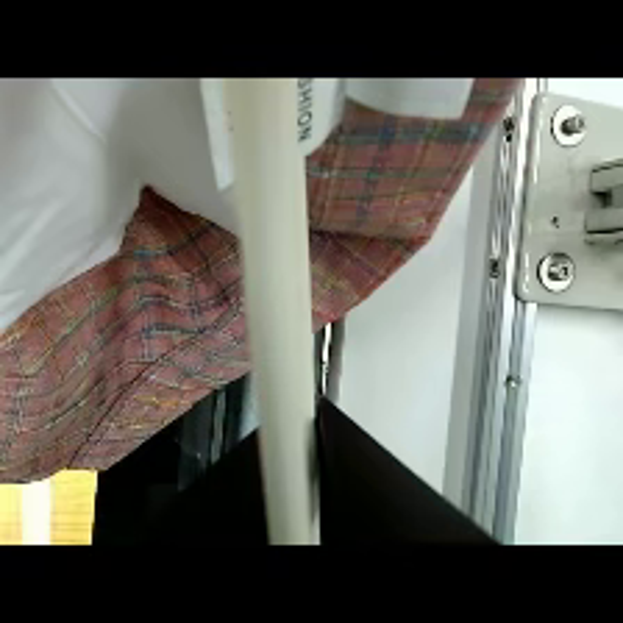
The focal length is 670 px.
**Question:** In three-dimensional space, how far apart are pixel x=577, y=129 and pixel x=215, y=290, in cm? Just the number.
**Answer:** 19

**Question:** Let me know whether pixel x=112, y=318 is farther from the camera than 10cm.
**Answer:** Yes

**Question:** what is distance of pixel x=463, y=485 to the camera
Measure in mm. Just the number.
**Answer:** 332

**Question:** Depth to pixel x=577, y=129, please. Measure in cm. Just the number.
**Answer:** 32

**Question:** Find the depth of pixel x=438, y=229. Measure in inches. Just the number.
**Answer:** 12

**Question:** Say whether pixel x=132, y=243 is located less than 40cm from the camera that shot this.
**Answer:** Yes

